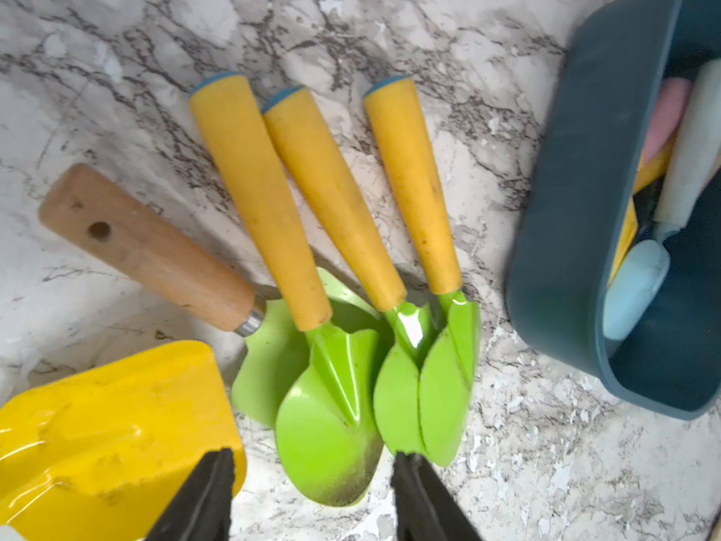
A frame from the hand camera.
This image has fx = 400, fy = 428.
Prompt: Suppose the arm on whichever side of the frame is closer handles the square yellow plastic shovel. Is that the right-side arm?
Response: no

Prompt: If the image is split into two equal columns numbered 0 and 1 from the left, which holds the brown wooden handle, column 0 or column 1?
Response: column 0

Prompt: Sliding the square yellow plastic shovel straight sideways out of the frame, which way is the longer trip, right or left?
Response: right

